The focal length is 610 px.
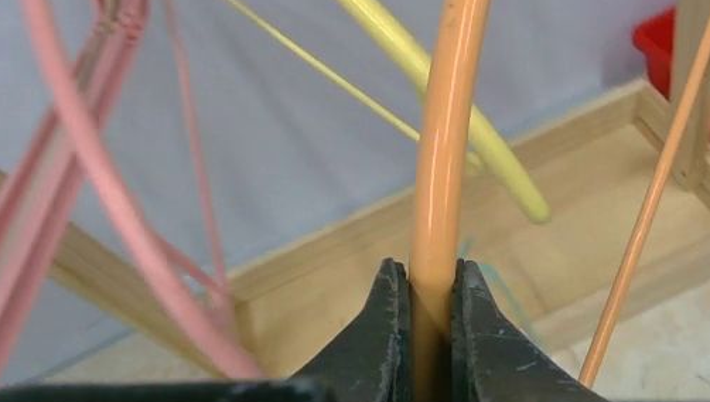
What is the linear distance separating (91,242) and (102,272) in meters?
0.02

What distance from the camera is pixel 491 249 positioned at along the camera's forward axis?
67.0 cm

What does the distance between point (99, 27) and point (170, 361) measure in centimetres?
41.1

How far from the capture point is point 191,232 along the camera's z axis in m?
0.78

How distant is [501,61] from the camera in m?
0.73

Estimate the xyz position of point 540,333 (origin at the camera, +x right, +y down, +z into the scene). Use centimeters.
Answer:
(17.0, 12.1, 54.1)

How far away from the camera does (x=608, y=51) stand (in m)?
0.76

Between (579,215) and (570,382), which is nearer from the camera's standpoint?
(570,382)

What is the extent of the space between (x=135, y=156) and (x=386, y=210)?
278mm

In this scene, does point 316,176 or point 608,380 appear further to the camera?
point 316,176

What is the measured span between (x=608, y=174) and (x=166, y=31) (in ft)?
1.61

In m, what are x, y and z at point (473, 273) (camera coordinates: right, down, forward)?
(0.026, 0.016, 0.131)

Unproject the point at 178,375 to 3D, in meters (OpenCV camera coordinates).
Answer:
(-0.199, 0.201, 0.735)

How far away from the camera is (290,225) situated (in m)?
0.82

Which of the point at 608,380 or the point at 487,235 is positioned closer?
the point at 608,380

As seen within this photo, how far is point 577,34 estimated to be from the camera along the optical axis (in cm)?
73.1

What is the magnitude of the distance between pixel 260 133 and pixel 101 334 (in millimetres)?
346

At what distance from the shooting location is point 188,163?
2.339 feet

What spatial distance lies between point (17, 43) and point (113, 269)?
0.24 m

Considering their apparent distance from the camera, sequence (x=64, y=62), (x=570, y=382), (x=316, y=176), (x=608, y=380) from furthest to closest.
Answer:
(x=316, y=176) → (x=608, y=380) → (x=64, y=62) → (x=570, y=382)

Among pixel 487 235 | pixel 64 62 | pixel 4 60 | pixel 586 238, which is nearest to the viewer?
pixel 64 62

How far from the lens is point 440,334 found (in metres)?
0.12

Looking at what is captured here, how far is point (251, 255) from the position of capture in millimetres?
822
